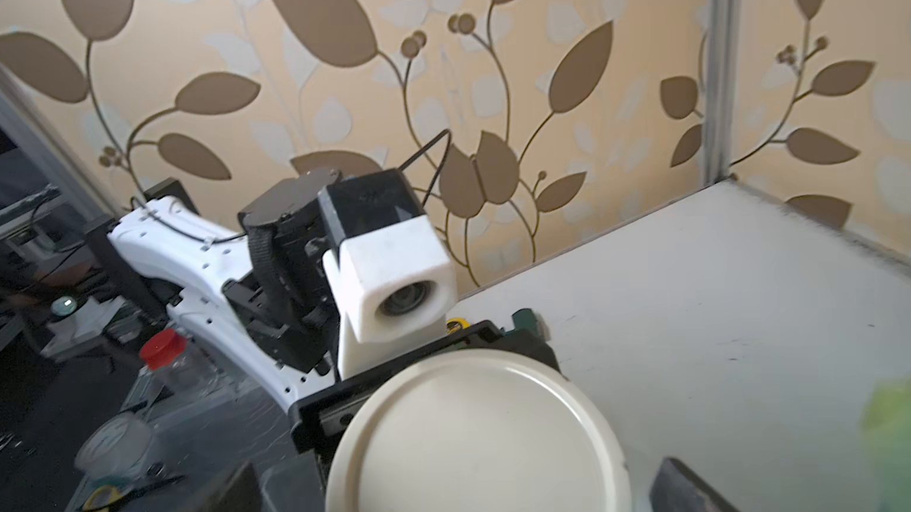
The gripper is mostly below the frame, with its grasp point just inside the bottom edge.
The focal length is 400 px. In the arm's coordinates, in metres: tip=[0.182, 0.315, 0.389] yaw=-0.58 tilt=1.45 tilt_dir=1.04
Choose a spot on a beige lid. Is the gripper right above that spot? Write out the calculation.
Beige lid: at (477, 462)
Where the gripper would land: (464, 503)
Error right in the picture ≈ 0.004 m
Error up in the picture ≈ 0.010 m
Picture right, in the arm's axes = (cos(yaw), sin(yaw)) = (cos(-0.58), sin(-0.58)) = (0.836, -0.548)
Picture up, in the arm's axes = (-sin(yaw), cos(yaw)) = (0.548, 0.836)
Move = error right × picture right + error up × picture up = 0.004 × (0.836, -0.548) + 0.010 × (0.548, 0.836) = (0.009, 0.006) m
New position = tip + move = (0.182, 0.315) + (0.009, 0.006) = (0.191, 0.321) m
Length of the move = √(0.009² + 0.006²) = 0.011 m
Lined up (within 0.02 m)? 0.011 < 0.02, so yes
